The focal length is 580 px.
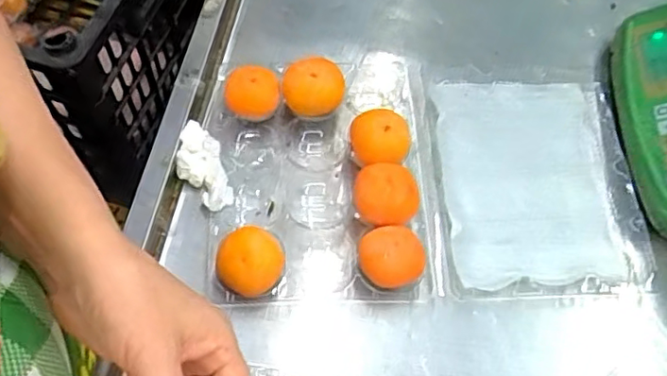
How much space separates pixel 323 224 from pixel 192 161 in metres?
0.120

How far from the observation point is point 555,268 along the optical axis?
0.470 meters

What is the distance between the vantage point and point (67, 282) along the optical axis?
28.0cm

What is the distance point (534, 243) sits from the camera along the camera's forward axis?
0.483m

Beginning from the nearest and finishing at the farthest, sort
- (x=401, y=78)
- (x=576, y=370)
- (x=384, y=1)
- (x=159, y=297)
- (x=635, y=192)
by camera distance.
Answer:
1. (x=159, y=297)
2. (x=576, y=370)
3. (x=635, y=192)
4. (x=401, y=78)
5. (x=384, y=1)

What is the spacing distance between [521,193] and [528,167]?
1.10 inches

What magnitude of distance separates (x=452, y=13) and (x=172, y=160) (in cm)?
32.1

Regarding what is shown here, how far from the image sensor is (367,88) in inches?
21.70

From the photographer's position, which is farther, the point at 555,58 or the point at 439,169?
the point at 555,58

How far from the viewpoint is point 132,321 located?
268 mm

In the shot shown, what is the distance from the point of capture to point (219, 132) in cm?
49.8

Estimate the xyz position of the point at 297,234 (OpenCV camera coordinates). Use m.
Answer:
(-0.029, 0.038, 0.470)

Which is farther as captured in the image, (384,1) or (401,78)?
(384,1)

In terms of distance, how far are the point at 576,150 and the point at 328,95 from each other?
23.0 cm

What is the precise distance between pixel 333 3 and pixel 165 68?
23.8 centimetres

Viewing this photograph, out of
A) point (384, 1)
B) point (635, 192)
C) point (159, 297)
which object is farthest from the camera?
point (384, 1)

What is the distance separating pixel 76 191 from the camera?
0.934 feet

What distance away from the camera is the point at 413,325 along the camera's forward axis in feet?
1.474

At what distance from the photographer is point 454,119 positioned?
0.530 meters

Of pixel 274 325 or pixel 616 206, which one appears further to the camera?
pixel 616 206

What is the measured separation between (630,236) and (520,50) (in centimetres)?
20.3

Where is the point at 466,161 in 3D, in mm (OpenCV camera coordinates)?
(117, -24, 512)

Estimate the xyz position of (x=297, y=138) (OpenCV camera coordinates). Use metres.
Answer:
(-0.032, -0.044, 0.516)
